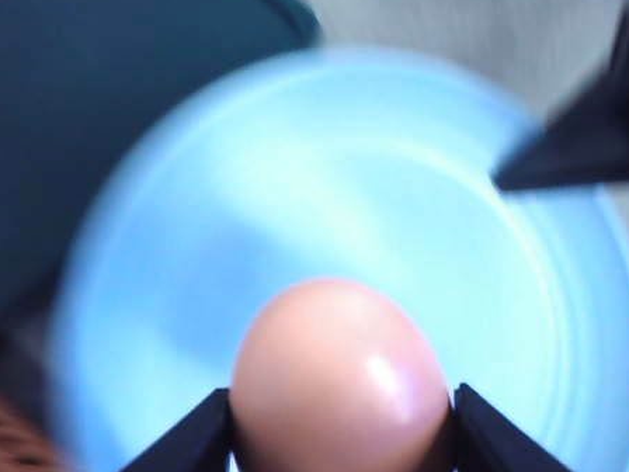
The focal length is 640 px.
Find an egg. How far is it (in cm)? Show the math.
Position in the image: (339, 396)
Edge pixels: (235, 439), (450, 418)
Span in the image = √((450 - 235)² + (439 - 418)²) = 216 px
True span ≈ 3.7 cm
Depth = focal length · true span / span in the image = 640 · 3.7 / 216 = 11.0 cm
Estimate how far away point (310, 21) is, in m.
0.361
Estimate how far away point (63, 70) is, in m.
0.333
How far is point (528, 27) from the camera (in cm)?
39.2
